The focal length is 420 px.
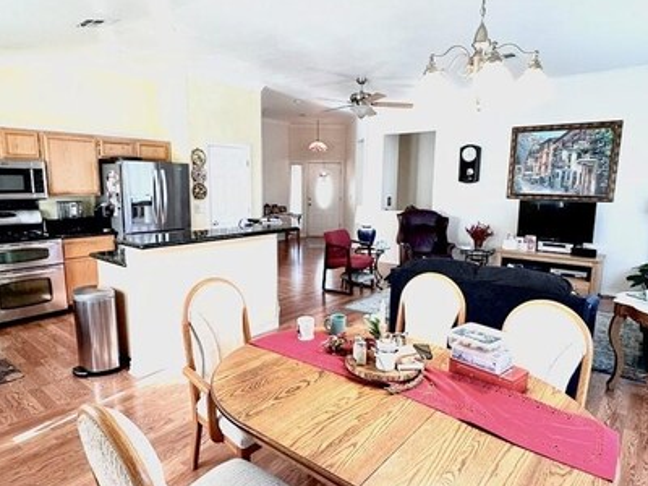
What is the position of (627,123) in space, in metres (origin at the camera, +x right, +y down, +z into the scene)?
(3.68, -1.44, 5.16)

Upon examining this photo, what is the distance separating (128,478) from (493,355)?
4.14 ft

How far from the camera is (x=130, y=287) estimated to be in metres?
3.17

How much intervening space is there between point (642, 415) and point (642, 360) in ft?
3.30

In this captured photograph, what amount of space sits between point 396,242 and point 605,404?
14.9 feet

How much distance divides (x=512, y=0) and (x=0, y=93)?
16.3ft

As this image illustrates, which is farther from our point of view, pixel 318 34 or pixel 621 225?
pixel 621 225

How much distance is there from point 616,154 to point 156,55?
553cm

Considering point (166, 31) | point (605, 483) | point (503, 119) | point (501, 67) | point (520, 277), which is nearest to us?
point (605, 483)

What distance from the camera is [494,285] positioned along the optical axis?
288 centimetres

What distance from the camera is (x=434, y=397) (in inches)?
58.4

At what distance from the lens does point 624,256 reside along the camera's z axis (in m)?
5.29

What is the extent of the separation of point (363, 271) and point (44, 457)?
4414 millimetres

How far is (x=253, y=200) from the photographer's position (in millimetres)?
6165

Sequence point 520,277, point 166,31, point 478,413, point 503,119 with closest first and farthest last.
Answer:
point 478,413 → point 520,277 → point 166,31 → point 503,119

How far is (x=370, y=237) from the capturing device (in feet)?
18.8

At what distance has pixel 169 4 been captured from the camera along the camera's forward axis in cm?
313

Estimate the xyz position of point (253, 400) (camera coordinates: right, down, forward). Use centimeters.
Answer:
(-24, 54, 146)

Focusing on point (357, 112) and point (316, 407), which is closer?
point (316, 407)

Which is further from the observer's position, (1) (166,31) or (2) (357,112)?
(2) (357,112)

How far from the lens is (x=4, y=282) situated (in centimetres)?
410

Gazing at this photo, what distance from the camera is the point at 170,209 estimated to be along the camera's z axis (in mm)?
5175

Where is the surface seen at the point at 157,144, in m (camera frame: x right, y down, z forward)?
(-2.13, -1.25, 5.45)
